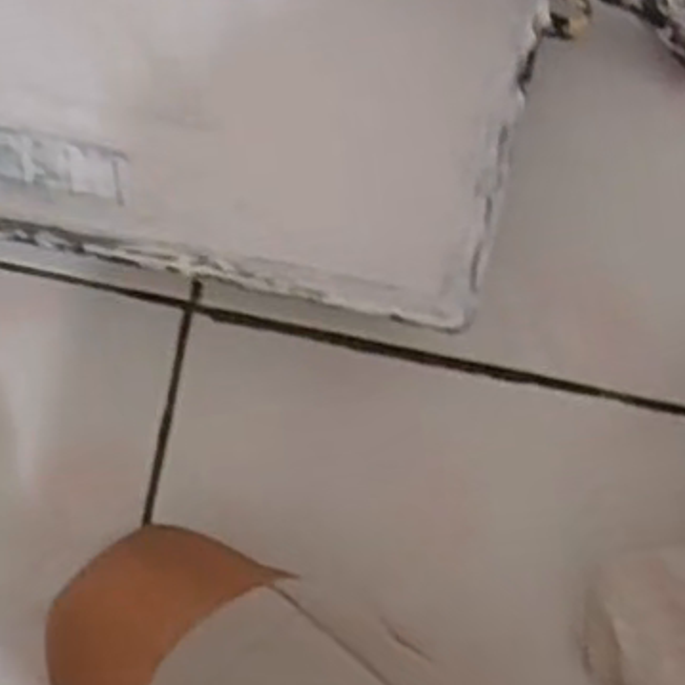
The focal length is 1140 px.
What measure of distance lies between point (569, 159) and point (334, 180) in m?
0.120

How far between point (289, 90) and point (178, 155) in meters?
0.061

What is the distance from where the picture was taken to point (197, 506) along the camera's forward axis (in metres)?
0.575

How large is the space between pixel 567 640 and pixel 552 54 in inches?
11.51

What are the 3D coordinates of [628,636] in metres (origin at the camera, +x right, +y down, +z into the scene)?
(0.135, 0.139, 0.553)

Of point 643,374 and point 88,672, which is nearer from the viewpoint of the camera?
point 88,672

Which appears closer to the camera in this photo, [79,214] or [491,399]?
[79,214]

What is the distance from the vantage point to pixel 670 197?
56.8cm

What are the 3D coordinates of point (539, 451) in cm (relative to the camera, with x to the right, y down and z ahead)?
(10.0, 5.5, 59.3)

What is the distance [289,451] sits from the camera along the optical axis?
58.7cm

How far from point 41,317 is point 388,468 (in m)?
0.193

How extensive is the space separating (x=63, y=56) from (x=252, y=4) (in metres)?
0.093

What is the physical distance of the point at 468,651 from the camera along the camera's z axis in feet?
1.912

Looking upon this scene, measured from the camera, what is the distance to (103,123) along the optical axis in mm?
532

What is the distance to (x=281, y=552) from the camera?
1.913 feet

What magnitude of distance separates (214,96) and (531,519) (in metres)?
0.267

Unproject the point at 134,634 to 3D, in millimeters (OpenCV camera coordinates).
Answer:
(-94, 131, 510)

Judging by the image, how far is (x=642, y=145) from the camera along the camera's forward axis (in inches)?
22.29

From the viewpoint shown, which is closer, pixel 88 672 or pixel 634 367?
pixel 88 672

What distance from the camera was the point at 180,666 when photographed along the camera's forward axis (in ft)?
1.442

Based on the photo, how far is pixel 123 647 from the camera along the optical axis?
50.7 centimetres
